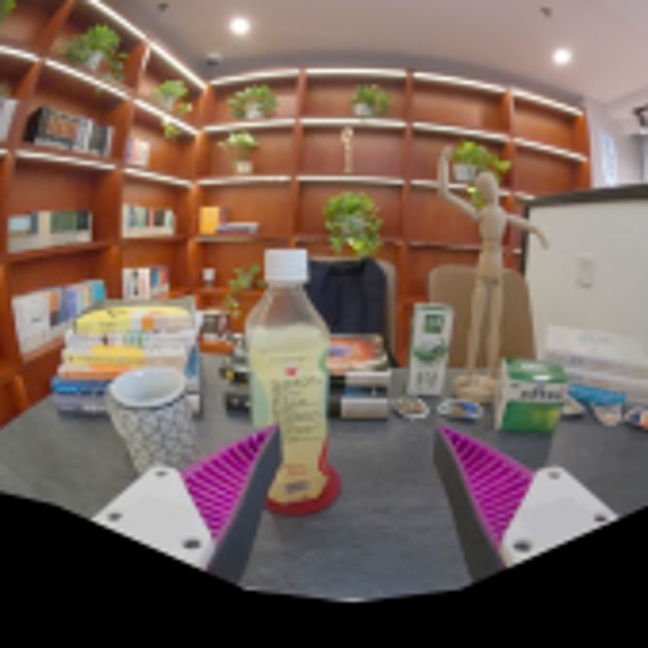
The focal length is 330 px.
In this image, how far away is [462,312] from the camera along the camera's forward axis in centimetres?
106.5

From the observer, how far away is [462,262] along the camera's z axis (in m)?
2.33

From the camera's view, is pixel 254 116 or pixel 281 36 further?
pixel 254 116

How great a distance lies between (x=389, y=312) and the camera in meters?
1.04

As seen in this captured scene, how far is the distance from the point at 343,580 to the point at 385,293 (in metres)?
0.88

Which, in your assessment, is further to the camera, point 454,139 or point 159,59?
point 454,139

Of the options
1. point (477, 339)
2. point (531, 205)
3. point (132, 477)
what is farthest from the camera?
point (531, 205)

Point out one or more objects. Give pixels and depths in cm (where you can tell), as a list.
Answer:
- grey table (354, 531): 24.1 cm
- clear plastic bottle (293, 377)

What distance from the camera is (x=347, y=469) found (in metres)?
0.32

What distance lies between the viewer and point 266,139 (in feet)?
7.50

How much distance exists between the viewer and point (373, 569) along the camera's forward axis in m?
0.20

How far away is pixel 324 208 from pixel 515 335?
173.4 centimetres

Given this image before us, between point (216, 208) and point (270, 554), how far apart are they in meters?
2.54

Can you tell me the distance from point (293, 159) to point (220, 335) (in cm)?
150.4

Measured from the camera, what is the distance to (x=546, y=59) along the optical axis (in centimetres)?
134.3

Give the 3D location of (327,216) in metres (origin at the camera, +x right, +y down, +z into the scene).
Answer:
(0.018, -0.730, 2.208)

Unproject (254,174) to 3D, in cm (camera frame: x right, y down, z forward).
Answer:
(-53.5, -109.7, 228.5)

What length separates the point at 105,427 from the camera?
34.6 cm
